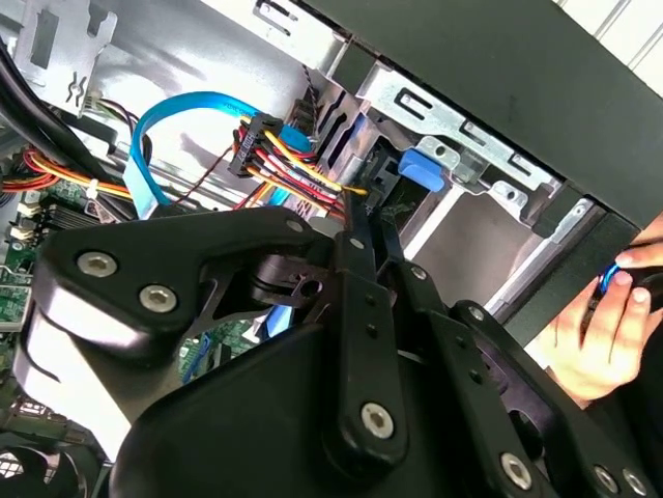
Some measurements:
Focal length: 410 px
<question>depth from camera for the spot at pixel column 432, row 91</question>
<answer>0.12 metres.</answer>
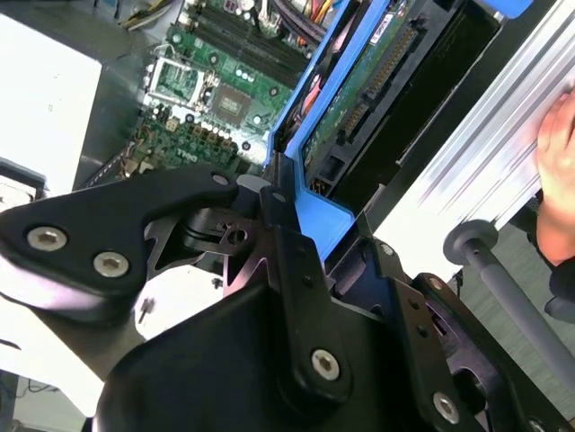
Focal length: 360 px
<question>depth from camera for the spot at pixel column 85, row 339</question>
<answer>0.06 metres.</answer>
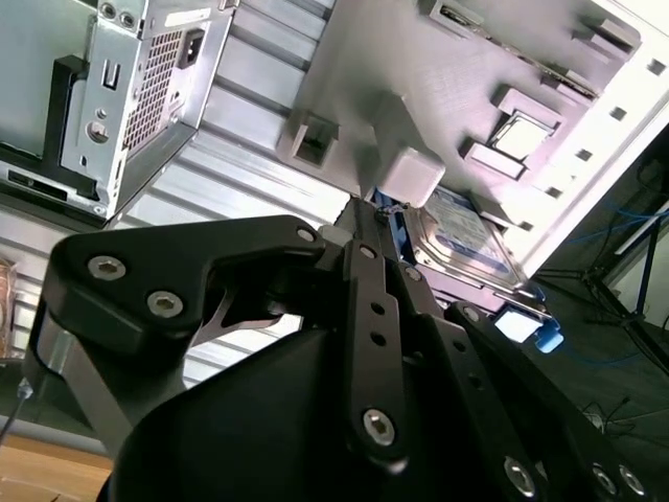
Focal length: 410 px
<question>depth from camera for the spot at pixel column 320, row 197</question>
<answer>0.38 metres.</answer>
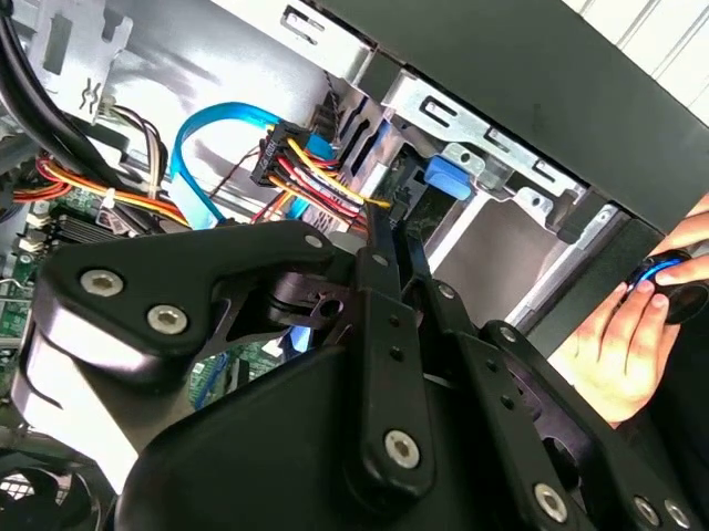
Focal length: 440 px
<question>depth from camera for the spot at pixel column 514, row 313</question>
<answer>0.18 metres.</answer>
